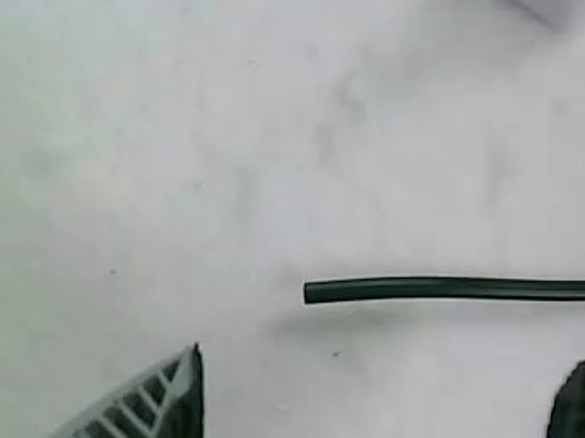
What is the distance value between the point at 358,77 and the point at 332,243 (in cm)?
4.0

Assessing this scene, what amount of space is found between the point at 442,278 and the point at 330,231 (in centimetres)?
2.7

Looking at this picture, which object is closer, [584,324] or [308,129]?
[584,324]

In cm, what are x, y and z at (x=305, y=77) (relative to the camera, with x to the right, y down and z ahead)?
(0.3, -3.4, 18.6)

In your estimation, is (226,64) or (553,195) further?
(226,64)

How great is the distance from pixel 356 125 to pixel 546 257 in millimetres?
51

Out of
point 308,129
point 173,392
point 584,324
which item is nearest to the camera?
point 173,392

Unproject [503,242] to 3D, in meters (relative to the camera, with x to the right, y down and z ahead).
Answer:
(0.045, 0.005, 0.169)

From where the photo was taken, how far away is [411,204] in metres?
0.175

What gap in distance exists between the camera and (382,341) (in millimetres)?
169

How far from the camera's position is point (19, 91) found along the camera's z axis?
0.657ft

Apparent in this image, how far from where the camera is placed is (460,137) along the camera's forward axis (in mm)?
176

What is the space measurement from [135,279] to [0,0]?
3.49 inches

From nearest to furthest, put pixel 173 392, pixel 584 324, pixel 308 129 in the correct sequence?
1. pixel 173 392
2. pixel 584 324
3. pixel 308 129

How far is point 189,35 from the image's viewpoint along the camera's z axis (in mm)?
195

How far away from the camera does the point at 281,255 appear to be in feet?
0.582

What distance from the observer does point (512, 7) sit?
0.181 m

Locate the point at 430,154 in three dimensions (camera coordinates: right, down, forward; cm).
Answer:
(3.1, -1.4, 17.7)

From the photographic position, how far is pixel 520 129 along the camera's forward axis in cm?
17.4

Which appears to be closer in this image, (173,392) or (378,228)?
(173,392)

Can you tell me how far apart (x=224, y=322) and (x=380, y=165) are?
51mm

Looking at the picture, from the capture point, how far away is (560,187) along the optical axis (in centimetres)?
17.0

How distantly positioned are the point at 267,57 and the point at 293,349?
0.071 metres
